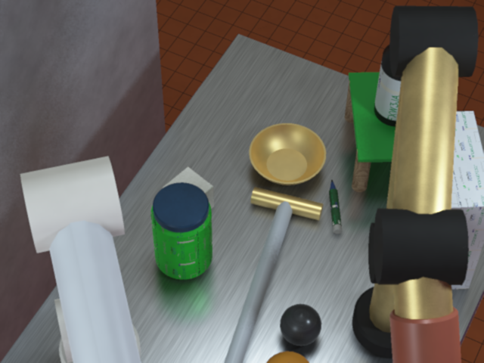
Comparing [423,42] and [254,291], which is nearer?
[423,42]

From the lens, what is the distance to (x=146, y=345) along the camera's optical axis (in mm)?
1605

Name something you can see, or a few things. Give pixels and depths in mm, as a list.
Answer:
- bowl [287,153]: 1810 mm
- hammer [267,262]: 1661 mm

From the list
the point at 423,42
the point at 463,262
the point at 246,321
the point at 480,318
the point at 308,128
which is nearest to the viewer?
the point at 463,262

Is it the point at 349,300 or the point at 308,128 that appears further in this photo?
the point at 308,128

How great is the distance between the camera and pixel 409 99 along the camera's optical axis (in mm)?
1223

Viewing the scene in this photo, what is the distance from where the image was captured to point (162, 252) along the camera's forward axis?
1624mm

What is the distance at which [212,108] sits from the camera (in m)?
1.87

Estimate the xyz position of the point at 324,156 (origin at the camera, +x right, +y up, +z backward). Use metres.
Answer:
(0.131, 0.040, -1.770)

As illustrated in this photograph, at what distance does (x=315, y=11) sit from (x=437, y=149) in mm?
2015

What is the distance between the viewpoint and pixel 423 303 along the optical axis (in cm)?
115.5

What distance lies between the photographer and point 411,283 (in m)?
1.16

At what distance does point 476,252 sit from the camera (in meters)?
1.59

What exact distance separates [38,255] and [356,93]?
65.0 cm

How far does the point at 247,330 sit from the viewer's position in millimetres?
1594

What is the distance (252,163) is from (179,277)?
225 mm

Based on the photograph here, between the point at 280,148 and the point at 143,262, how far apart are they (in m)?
0.30

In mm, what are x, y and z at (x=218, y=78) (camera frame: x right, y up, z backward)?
(-41, 176, -1912)
